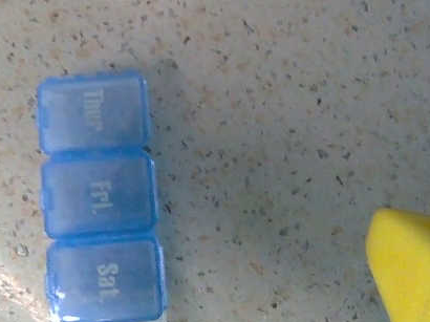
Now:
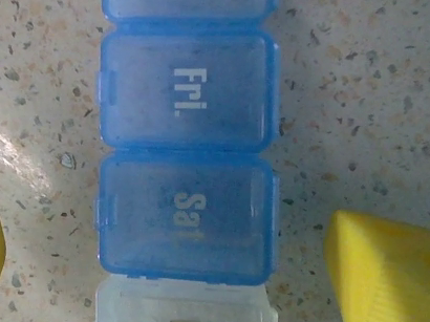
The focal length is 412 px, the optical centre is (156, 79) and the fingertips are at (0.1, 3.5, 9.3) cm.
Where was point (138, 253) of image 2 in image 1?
[77, 311]
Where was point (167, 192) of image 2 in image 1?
[92, 265]
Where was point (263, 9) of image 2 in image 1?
[143, 139]
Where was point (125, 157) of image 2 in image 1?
[63, 245]
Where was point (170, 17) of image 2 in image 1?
[85, 148]
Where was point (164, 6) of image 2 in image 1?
[80, 142]
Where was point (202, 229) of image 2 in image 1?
[118, 287]
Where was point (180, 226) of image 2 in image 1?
[103, 287]
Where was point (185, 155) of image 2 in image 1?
[102, 238]
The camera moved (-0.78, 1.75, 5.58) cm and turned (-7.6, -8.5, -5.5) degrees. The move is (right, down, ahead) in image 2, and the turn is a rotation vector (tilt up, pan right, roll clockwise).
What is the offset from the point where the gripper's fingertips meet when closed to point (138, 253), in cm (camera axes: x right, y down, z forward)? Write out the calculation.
In image 1: (77, 311)
Lens distortion: small, but the parallax is too slight for a reliable depth
Depth: about 9.6 cm
Right of the camera = (x - centre x) * depth / focal length = (138 - 156) * 9.6 / 412 = -0.4 cm
Down from the camera = (y - centre y) * depth / focal length = (253 - 79) * 9.6 / 412 = 4.1 cm
Offset = (right, down, depth) - fingertips = (-0.4, 4.1, 9.6) - (0.1, 3.5, 9.3) = (-0.5, 0.6, 0.3) cm
Is that point where the fingertips would close? yes
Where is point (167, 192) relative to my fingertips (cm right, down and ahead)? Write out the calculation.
In image 1: (92, 265)
Lens distortion: small
Without the rotation = (92, 265) rotated by (7.6, 8.5, 5.5) degrees = (141, 197)
Shift in x = 141 - 167 = -26 px
Pixels from centre = 141 - 156 = -15 px
Depth = (focal length * move right - pixels from centre * move ahead) / shift = (412 * (-0.78) - (-15) * 5.58) / (-26) = (-321.36 - (-83.7)) / (-26) = -237.66 / (-26) = 9.1 cm
Right of the camera = (x - centre x) * depth / focal length = (167 - 156) * 9.1 / 412 = 0.2 cm
Down from the camera = (y - centre y) * depth / focal length = (192 - 79) * 9.1 / 412 = 2.5 cm
Offset = (right, down, depth) - fingertips = (0.2, 2.5, 9.1) - (0.1, 3.5, 9.3) = (0.1, -1.0, -0.2) cm
Is that point where the fingertips would close? yes
